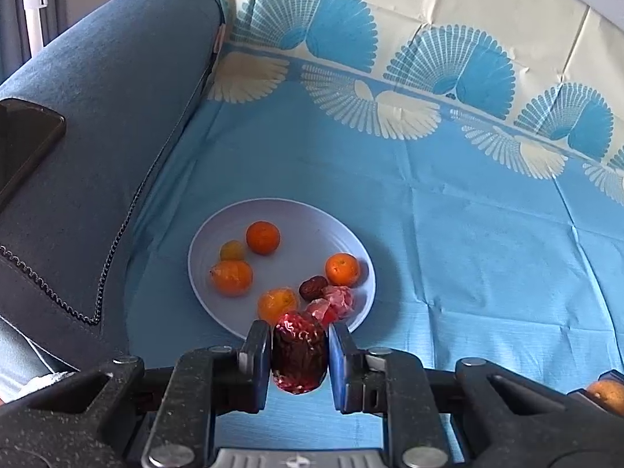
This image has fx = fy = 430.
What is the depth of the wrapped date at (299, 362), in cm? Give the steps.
Actual size: about 2.6 cm
Endpoints: (299, 313), (299, 394)
Apparent size = 394 - 313 = 81 px
Depth = focal length * actual size / apparent size = 430 * 2.6 / 81 = 13.8 cm
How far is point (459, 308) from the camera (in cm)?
48.0
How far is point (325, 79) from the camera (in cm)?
75.6
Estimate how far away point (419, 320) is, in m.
0.455
